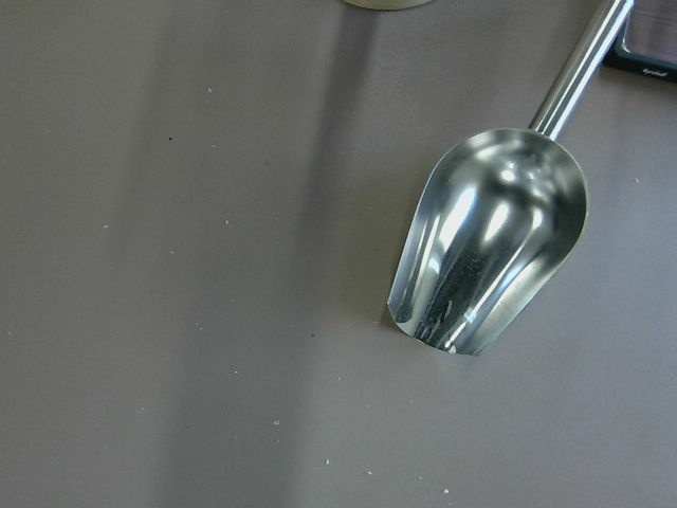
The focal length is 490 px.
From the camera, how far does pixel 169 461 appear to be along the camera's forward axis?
0.332m

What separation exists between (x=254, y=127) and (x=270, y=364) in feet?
0.542

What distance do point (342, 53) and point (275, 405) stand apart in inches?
9.85

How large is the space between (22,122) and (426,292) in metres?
0.306

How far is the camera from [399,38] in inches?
13.62

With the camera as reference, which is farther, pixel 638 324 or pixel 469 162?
pixel 638 324

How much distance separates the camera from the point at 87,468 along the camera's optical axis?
1.089 ft

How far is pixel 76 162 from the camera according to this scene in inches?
13.48

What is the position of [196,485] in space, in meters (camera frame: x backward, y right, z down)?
(-0.331, -0.097, 0.158)

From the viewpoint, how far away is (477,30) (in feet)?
1.134

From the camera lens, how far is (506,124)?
13.47 inches

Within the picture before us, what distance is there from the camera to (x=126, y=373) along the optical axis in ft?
1.099

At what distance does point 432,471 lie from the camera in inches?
12.97

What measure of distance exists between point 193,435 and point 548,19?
38.2 centimetres

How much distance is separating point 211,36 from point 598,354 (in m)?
0.349

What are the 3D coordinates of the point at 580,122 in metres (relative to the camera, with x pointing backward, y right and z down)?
(-0.342, 0.169, -0.091)

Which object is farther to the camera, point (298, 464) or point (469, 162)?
point (298, 464)

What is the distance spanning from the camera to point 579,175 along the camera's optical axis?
28.9 cm

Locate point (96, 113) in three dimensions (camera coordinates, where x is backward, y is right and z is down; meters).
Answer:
(-0.344, -0.171, -0.098)

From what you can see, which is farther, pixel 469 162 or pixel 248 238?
pixel 248 238

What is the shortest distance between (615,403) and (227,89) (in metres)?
0.344
